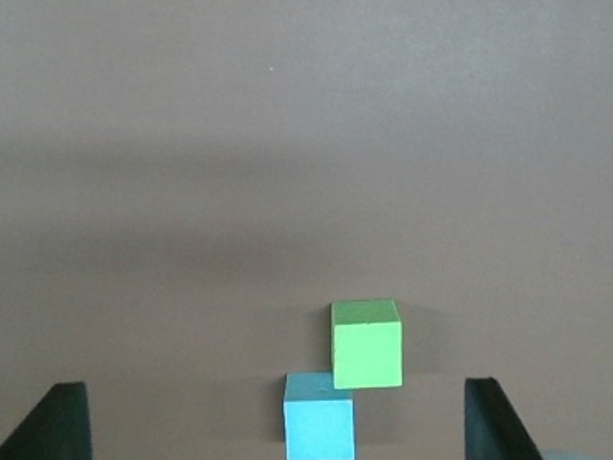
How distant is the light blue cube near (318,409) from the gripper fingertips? Looks like 43.5 centimeters.
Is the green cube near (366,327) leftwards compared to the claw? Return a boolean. False
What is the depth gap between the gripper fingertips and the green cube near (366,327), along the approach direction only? The green cube near (366,327) is 37.9 centimeters ahead.
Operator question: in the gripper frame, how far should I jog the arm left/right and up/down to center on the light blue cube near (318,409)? Move the gripper 1.3 centimeters to the right and 21.1 centimeters down.
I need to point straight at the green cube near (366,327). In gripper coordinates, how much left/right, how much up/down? The sideways and vertical offset from the gripper's axis to the green cube near (366,327) is 5.5 centimeters to the right and 13.5 centimeters down.
